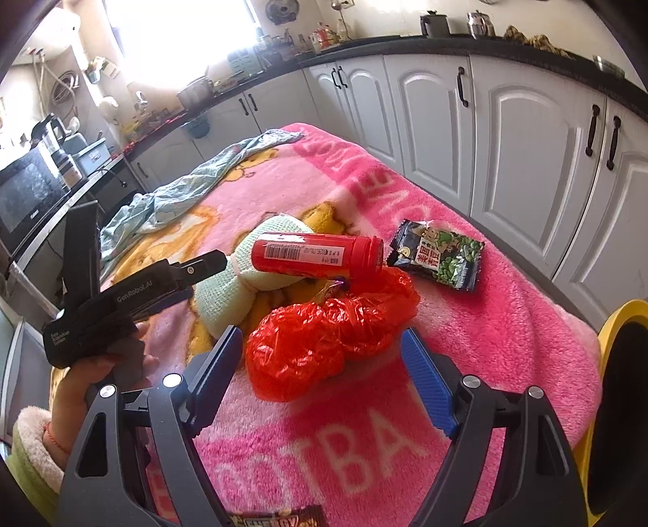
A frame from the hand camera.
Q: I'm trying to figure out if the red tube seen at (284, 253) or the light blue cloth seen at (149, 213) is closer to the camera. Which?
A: The red tube.
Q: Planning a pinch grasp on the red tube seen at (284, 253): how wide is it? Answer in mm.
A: 29 mm.
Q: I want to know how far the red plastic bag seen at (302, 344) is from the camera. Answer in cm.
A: 12.1 cm.
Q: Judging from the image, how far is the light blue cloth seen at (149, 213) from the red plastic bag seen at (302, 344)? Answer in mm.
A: 544 mm.
